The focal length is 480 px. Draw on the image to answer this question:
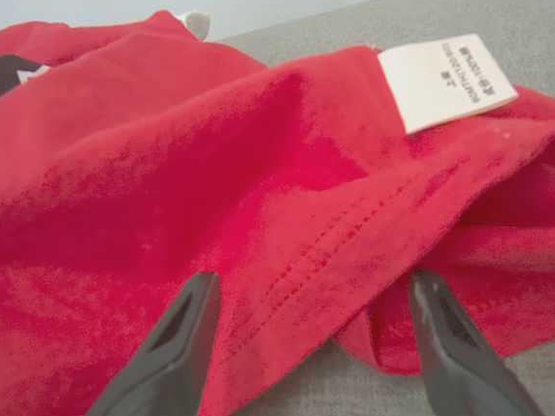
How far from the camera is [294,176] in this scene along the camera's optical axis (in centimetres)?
13.9

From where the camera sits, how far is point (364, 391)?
112 millimetres

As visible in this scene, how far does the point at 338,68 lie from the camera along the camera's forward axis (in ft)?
0.439

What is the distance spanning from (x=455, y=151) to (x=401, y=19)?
0.186m

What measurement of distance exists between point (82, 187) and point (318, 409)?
0.085 m

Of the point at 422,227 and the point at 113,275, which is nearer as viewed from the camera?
the point at 422,227

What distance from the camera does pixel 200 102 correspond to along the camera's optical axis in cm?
13.7

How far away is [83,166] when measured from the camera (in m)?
0.133

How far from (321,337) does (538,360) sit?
2.02 inches

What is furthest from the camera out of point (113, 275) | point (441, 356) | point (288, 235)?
point (113, 275)

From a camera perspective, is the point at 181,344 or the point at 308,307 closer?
the point at 181,344

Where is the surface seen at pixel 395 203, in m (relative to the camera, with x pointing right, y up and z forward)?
(0.027, 0.001, 0.104)

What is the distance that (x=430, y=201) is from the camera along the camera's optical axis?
100 millimetres

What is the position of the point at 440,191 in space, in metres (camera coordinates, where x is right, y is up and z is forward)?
(0.035, 0.004, 0.100)

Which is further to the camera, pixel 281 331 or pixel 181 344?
pixel 281 331

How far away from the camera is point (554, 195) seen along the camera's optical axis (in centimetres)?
10.1

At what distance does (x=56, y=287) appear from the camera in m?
0.140

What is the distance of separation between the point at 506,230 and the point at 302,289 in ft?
0.164

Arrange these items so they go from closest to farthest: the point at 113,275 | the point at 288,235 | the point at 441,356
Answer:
the point at 441,356 → the point at 288,235 → the point at 113,275

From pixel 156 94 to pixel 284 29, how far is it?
178 millimetres

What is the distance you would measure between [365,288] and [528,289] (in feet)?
0.132

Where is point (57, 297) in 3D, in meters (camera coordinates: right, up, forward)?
(-0.061, -0.026, 0.139)

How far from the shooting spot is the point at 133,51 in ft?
0.616
